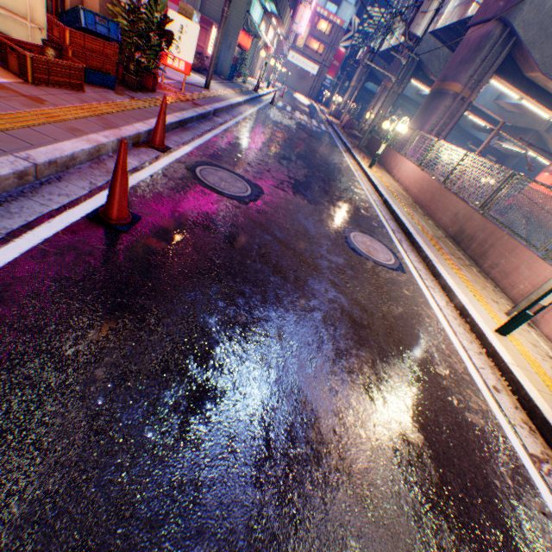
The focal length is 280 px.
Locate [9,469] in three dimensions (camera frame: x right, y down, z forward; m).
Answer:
(-1.27, 0.92, 1.31)

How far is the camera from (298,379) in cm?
242

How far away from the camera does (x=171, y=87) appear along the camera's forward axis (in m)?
8.27

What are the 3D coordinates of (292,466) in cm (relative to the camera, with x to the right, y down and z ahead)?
(11, 128, 186)

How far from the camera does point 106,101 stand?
5.03 metres

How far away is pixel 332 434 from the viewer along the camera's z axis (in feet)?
7.08

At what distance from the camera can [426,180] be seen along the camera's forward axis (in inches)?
437

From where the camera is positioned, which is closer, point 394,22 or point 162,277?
point 162,277

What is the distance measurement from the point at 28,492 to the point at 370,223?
7.16m

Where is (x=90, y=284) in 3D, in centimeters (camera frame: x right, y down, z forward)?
(-152, 7, 226)

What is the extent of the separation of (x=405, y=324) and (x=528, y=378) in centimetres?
178

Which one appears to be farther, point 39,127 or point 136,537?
point 39,127

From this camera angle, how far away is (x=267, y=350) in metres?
2.52

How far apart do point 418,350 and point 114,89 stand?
24.1 ft

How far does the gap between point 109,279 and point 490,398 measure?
448 centimetres

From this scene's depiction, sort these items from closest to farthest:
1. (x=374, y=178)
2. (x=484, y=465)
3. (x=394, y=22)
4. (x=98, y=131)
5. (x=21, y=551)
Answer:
(x=21, y=551), (x=484, y=465), (x=98, y=131), (x=374, y=178), (x=394, y=22)

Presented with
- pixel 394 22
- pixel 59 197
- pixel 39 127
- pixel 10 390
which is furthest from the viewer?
pixel 394 22

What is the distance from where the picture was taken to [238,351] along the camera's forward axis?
7.79 ft

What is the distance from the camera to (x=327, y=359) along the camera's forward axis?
2.75 meters

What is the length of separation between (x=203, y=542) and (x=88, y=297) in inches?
70.2

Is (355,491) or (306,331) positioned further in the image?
(306,331)

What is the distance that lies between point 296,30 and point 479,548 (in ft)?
142

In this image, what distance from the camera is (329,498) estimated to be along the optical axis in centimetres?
180
